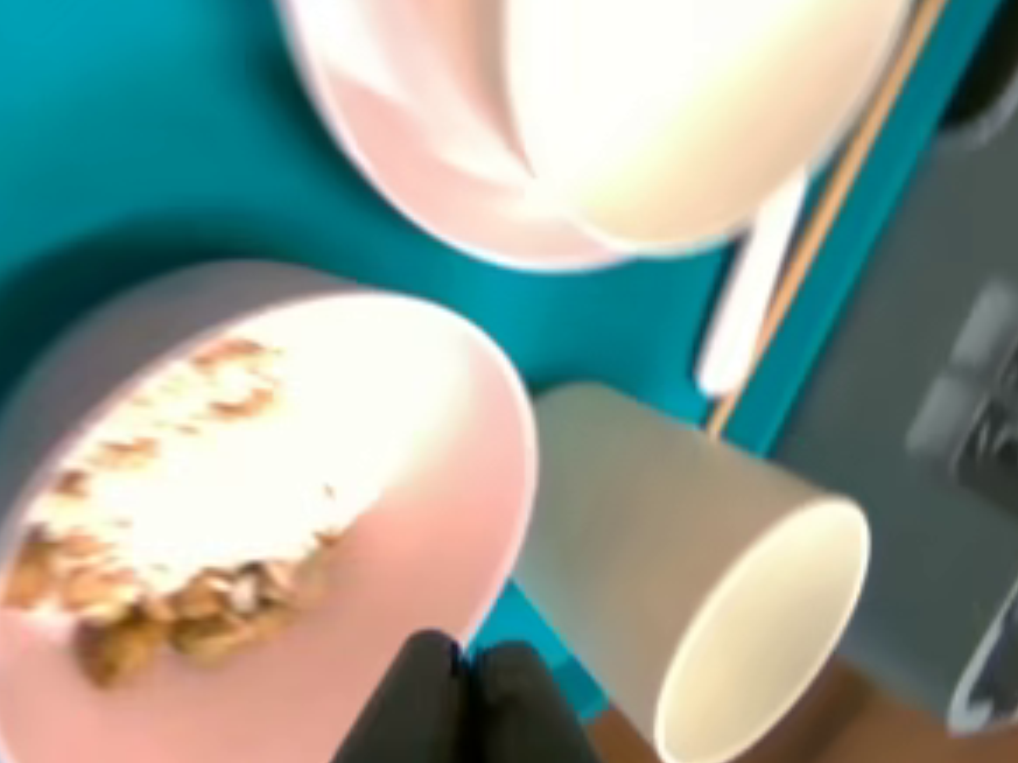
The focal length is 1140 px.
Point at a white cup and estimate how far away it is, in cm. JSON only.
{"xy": [690, 572], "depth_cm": 26.6}
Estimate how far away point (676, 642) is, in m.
0.258
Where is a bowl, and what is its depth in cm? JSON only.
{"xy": [162, 754], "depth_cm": 24.0}
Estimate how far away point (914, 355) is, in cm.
36.0
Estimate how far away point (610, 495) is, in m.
0.292
